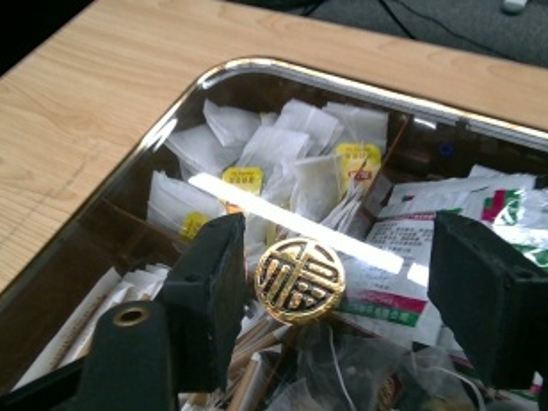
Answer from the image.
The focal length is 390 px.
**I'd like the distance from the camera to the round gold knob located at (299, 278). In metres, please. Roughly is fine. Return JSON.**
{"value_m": 0.14}

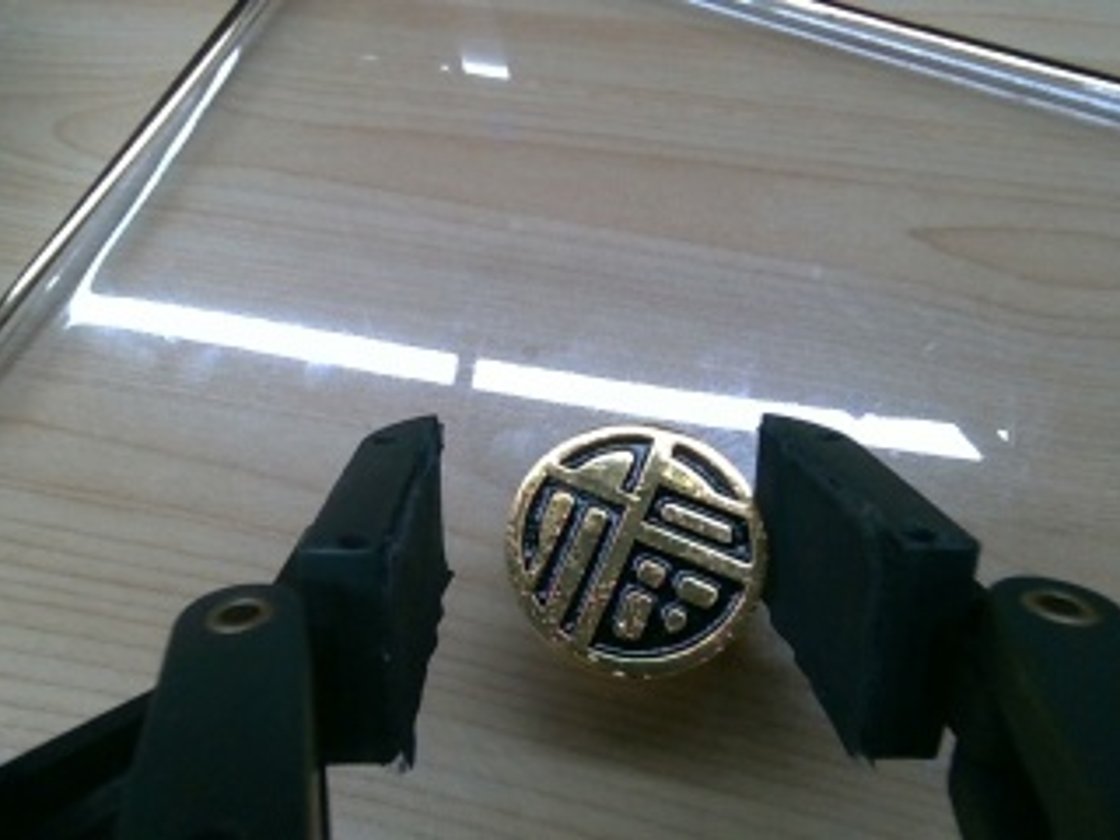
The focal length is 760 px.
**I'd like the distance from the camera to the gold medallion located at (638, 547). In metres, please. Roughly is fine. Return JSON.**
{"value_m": 0.10}

